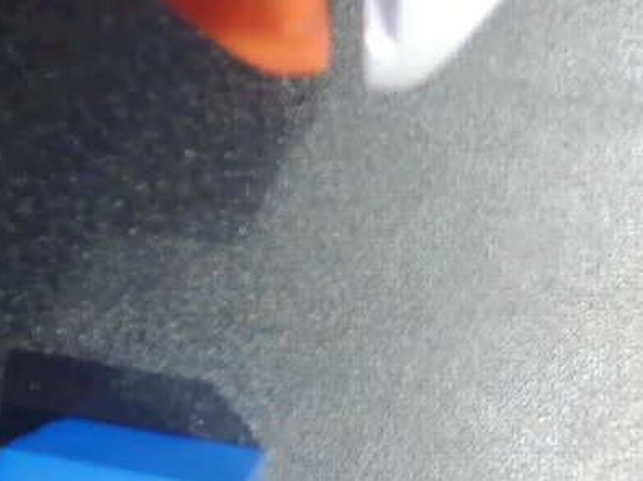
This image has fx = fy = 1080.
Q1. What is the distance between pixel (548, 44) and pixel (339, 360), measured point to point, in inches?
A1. 1.9 inches

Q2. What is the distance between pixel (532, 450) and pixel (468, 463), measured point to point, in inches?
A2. 0.3 inches

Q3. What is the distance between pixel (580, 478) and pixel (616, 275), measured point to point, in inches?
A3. 1.1 inches

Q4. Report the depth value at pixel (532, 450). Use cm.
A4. 13.8 centimeters

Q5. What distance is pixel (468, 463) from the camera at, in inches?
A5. 5.5 inches

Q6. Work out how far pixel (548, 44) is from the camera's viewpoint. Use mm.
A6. 136 millimeters

